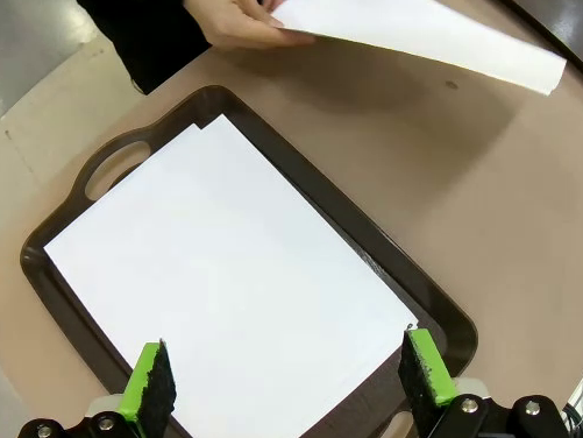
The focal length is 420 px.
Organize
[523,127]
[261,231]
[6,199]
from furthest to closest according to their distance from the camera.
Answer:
[6,199] → [523,127] → [261,231]

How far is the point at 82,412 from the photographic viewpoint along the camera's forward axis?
1.153 ft

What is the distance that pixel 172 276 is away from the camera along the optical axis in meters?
0.395

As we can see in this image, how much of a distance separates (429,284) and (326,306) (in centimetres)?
10.3

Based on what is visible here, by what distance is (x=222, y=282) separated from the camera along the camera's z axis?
0.396m

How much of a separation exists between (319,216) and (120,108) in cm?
131.9

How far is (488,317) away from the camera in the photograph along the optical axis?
404mm

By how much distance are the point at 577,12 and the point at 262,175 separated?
2.081 feet

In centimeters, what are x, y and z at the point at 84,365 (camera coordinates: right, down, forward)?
(-20.5, 14.6, 36.5)

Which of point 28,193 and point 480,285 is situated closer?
point 480,285

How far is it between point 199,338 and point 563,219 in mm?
442

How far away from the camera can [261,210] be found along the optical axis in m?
0.417

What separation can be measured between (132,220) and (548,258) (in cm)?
46.7

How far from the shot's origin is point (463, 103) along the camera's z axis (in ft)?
1.561

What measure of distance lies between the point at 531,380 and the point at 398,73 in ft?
1.272

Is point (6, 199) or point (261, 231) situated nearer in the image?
point (261, 231)

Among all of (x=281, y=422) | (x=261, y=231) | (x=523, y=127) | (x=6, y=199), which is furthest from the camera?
(x=6, y=199)

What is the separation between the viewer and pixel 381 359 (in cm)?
38.2

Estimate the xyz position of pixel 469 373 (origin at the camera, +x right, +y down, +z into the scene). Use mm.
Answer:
(185, 157, 386)

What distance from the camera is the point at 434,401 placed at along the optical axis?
0.319 feet

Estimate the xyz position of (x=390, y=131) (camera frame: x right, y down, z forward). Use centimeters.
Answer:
(11.2, -9.9, 45.7)

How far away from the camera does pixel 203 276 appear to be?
396 millimetres

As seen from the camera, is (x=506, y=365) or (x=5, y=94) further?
(x=5, y=94)
